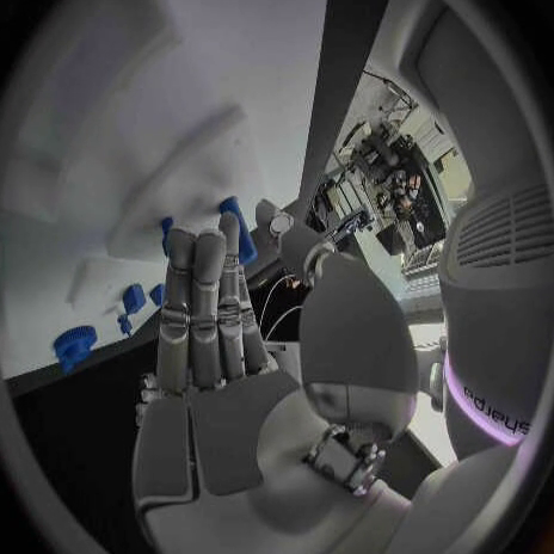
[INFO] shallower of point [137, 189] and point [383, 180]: Point [137, 189].
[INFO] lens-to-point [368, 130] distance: 1.44 m.
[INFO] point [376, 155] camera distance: 1.74 m.
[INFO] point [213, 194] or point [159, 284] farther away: Point [159, 284].
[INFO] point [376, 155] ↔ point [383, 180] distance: 0.31 m.
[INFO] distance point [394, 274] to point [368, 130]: 2.15 m.
